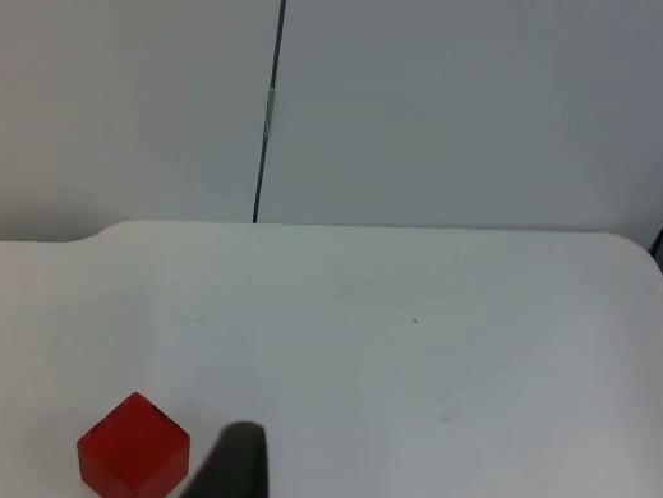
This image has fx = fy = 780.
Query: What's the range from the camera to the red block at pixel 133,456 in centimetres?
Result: The image puts the red block at pixel 133,456 at a depth of 46.7 centimetres.
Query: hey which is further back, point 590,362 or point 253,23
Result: Between point 590,362 and point 253,23, the one lying at greater depth is point 590,362.
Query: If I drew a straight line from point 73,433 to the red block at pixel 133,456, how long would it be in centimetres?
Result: The distance from point 73,433 to the red block at pixel 133,456 is 7.7 centimetres.
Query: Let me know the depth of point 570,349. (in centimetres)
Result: The depth of point 570,349 is 65.5 centimetres.
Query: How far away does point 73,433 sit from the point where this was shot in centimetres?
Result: The camera sees point 73,433 at a depth of 52.1 centimetres.
